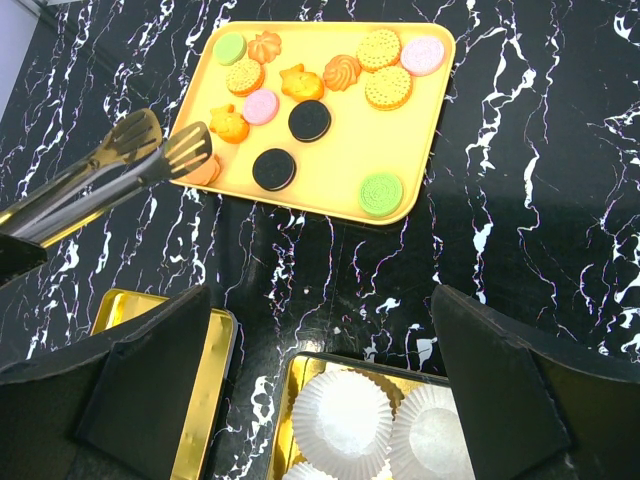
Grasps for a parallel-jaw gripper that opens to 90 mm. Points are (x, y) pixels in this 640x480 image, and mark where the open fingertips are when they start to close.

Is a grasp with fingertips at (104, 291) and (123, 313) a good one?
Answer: Yes

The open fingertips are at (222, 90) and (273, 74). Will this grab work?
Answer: Yes

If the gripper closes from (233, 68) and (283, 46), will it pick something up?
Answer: No

